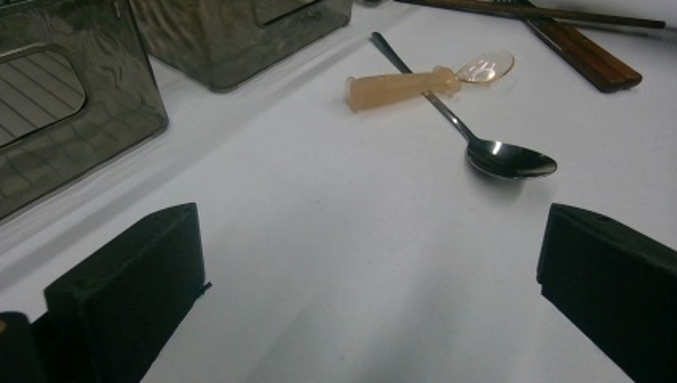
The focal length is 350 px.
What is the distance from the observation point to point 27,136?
138 millimetres

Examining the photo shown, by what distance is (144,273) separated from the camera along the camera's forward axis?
0.218 feet

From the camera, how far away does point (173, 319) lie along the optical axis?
0.246 feet

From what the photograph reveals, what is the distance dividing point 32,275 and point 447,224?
177mm

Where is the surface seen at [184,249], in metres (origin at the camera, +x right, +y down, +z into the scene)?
(-0.035, 0.013, 0.079)

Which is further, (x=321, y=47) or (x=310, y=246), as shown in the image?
(x=321, y=47)

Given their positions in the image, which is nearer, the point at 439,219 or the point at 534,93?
the point at 439,219

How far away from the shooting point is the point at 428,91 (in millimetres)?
234

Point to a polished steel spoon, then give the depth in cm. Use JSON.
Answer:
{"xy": [476, 142], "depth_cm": 20.4}

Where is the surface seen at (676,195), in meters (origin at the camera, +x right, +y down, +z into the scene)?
(0.191, 0.002, 0.195)

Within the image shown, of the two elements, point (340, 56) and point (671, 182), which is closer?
point (671, 182)

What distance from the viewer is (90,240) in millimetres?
147

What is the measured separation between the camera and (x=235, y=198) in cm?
16.8

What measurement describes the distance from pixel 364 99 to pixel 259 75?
0.076 m

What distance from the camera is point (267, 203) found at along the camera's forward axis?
16.8cm

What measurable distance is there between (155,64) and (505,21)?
0.314 meters

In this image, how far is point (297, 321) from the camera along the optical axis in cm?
13.3

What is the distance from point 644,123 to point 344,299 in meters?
0.249
